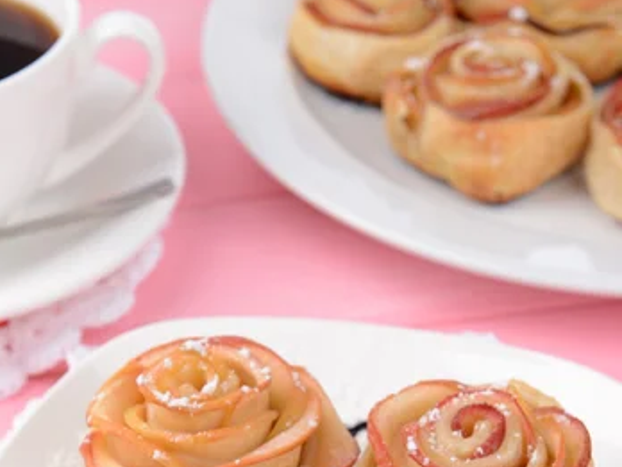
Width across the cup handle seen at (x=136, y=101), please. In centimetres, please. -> 2.5cm
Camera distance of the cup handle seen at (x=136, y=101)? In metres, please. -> 0.694m
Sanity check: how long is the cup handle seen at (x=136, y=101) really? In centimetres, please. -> 6.0cm
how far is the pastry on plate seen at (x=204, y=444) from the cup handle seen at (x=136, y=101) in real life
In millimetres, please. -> 192mm
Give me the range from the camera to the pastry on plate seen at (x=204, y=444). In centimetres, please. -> 53.9cm
